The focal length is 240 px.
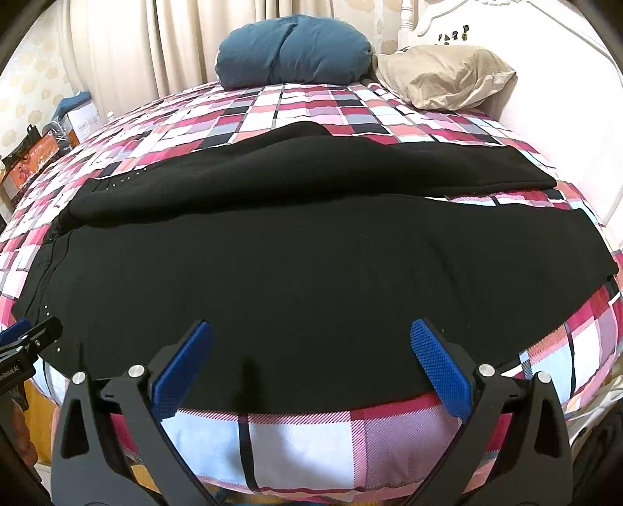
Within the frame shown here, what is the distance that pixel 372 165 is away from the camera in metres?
0.214

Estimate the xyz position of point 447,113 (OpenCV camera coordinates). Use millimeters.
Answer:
(342, -349, 450)

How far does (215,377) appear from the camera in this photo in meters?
0.128

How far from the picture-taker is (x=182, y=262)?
18.2 cm

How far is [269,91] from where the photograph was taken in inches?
23.98

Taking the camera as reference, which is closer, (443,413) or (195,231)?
(443,413)

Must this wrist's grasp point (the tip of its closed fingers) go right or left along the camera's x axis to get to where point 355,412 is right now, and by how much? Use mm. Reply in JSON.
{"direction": "right", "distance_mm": 25}

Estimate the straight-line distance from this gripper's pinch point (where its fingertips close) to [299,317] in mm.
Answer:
26

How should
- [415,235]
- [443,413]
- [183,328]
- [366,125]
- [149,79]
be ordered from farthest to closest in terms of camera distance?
[149,79] → [366,125] → [415,235] → [183,328] → [443,413]

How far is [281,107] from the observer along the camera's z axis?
0.476 m

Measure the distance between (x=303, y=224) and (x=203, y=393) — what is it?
152mm

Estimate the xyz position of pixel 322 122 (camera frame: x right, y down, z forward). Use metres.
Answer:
(0.022, -0.239, 0.394)

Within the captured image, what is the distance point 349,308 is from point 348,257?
0.041 meters

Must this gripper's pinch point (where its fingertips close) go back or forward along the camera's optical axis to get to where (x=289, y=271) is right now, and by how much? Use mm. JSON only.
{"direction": "forward", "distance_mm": 45}

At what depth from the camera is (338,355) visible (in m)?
0.136

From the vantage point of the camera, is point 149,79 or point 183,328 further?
point 149,79

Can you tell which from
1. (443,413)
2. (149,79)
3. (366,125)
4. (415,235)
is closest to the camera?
(443,413)

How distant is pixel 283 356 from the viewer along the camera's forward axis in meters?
0.137

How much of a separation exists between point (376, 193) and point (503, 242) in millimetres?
139

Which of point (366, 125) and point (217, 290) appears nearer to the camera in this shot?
point (217, 290)

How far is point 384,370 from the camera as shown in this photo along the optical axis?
0.417 ft

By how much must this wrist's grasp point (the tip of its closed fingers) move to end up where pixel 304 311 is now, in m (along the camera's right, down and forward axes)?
(-0.005, 0.002, 0.026)

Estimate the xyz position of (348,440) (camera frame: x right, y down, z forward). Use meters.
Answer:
(0.021, 0.104, 0.102)

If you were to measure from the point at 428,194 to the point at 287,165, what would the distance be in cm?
14.8

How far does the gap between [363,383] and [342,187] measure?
17.1cm

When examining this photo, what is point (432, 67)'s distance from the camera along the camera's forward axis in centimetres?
41.9

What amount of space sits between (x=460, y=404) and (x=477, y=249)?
0.158m
